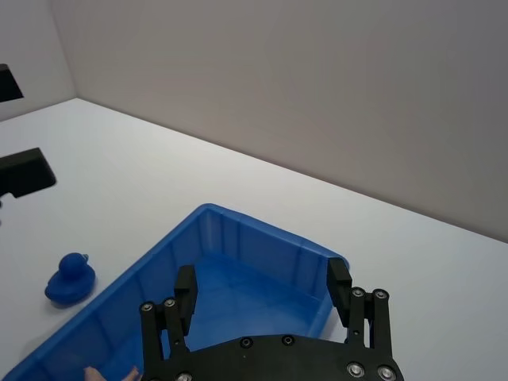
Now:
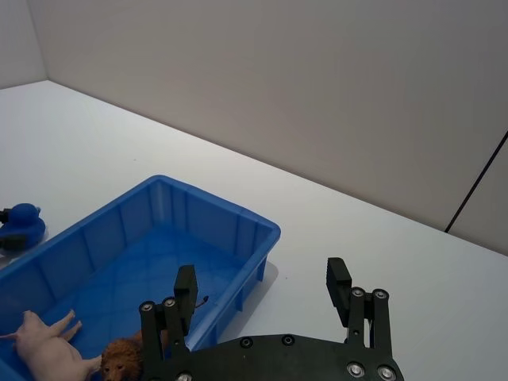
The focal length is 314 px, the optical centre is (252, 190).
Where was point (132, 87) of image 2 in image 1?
[162, 102]
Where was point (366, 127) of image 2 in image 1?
[425, 135]
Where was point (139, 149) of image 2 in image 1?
[176, 168]
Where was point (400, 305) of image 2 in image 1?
[487, 340]
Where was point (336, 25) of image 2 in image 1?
[391, 26]
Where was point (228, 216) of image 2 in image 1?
[288, 247]
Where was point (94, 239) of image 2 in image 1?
[148, 281]
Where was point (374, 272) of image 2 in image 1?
[448, 300]
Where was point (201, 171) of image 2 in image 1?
[243, 189]
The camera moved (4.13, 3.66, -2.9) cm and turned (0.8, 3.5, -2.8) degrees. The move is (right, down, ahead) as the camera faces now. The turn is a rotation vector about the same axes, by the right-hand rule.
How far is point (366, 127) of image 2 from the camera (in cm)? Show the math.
Same point in image 1: (425, 135)
Lens distortion: small
With the camera's turn undone = (425, 135) rotated by (-0.8, -3.5, 2.8) degrees = (403, 149)
Shift in x = 403 - 366 = 37 px
Pixels from centre = 403 - 252 = 151 px
Depth = (focal length × move right - pixels from centre × move ahead) / shift = (314 × 4.13 - 151 × (-2.9)) / 37 = (1296.82 - (-437.9)) / 37 = 1734.72 / 37 = 46.9 cm
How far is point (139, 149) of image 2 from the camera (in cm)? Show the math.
Same point in image 1: (176, 168)
Lens distortion: small
With the camera's turn undone = (176, 168) rotated by (-0.8, -3.5, 2.8) degrees = (157, 168)
Shift in y = 168 - 149 = 19 px
Pixels from centre = 168 - 190 = -22 px
Depth = (focal length × move down - pixels from centre × move ahead) / shift = (314 × 3.66 - (-22) × (-2.9)) / 19 = (1149.24 - 63.8) / 19 = 1085.44 / 19 = 57.1 cm
